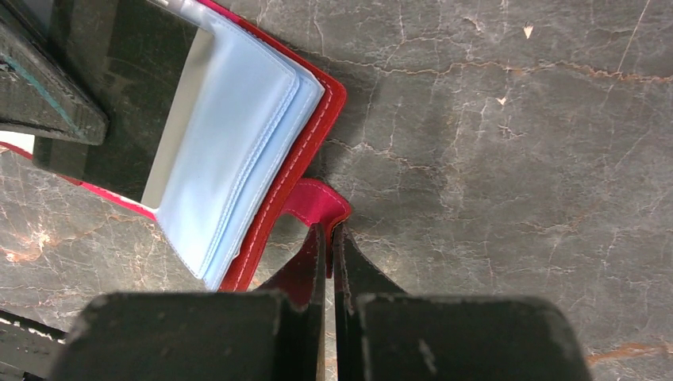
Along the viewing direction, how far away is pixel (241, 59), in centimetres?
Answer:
12 cm
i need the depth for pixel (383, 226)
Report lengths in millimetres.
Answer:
150 mm
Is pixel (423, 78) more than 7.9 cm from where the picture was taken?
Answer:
Yes
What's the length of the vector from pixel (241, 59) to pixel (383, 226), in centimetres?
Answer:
9 cm
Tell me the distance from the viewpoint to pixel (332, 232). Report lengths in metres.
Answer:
0.14 m
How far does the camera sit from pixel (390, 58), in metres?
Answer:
0.13 m
